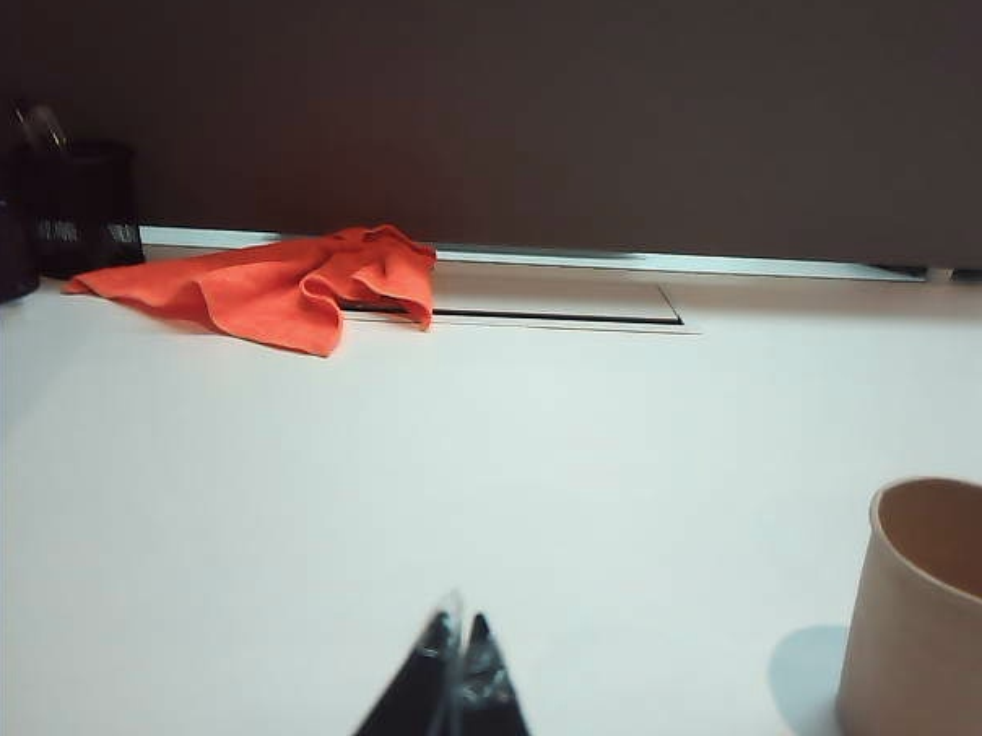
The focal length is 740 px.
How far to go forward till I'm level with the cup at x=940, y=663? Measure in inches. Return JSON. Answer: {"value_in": 3.6}
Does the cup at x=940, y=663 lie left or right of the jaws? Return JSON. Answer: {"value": "right"}
